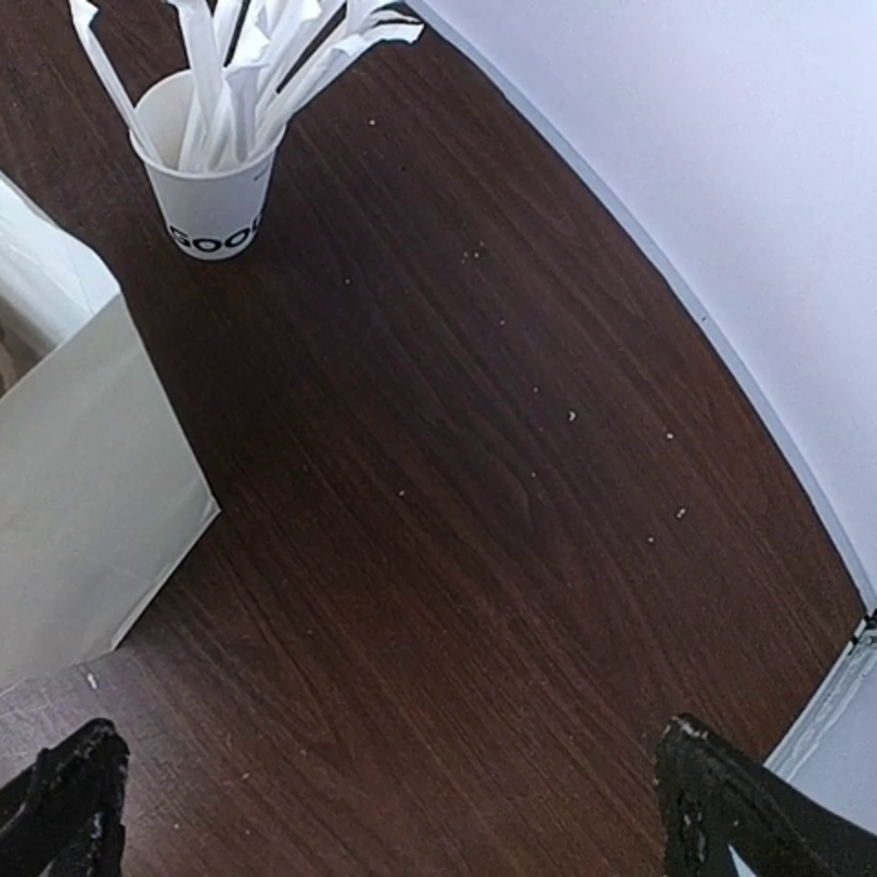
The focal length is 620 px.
The lateral and vertical move bringing the gripper in line with the white cup is 0.10 m to the left and 0.07 m up.
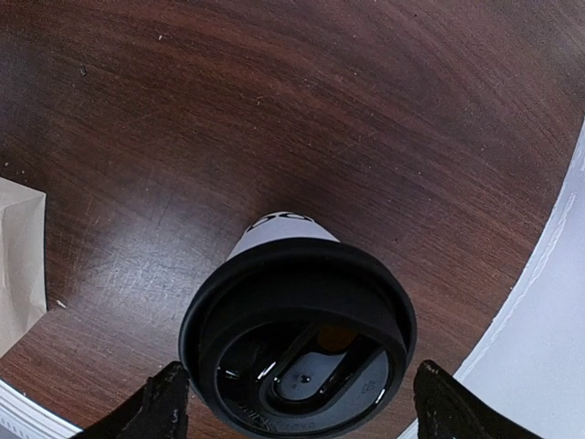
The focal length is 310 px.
The lateral and vertical move bringing the gripper in line with the black lid is 0.00 m to the left and 0.02 m up.
